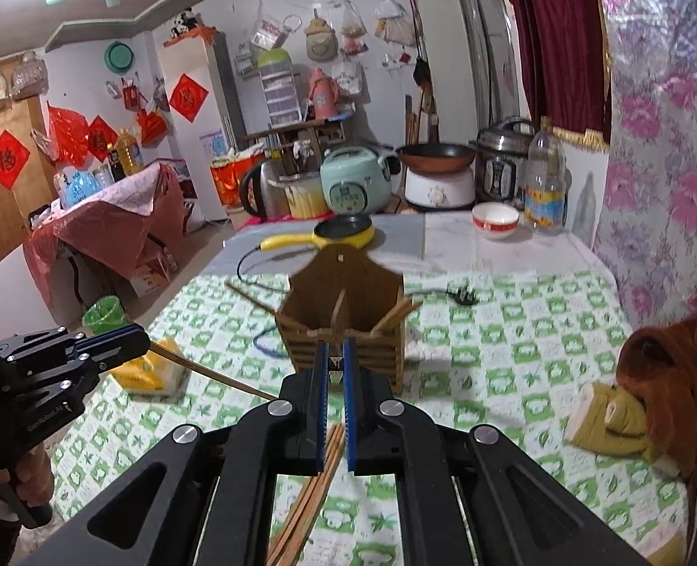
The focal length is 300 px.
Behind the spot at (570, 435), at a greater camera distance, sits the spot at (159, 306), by 1.4 meters.
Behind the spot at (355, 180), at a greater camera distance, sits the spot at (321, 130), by 1.1 meters.
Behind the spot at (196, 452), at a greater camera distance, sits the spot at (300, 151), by 1.8 meters.
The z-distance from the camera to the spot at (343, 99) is 2.0 meters.
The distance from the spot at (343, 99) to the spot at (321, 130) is 0.3 meters.
